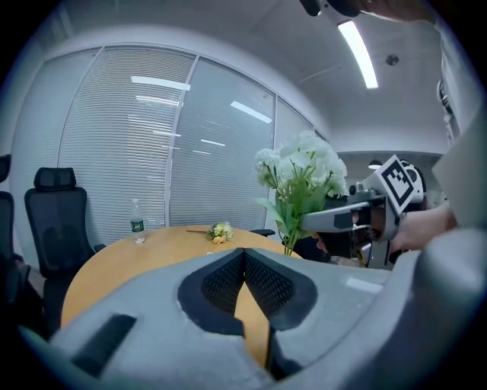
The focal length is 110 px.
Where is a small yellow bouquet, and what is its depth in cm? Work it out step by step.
Pixel: (221, 232)
Opposite edges: (210, 238), (230, 227)
Apparent size = sqrt((230 - 210)^2 + (238 - 227)^2) = 23 px
Physical size: about 13.9 cm
Distance from the camera = focal length * physical size / apparent size = 110 * 13.9 / 23 = 66.5 cm
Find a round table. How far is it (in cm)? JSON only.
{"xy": [145, 255], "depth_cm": 38.5}
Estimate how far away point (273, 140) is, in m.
1.373
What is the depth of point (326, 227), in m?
0.126
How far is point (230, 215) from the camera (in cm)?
116.0
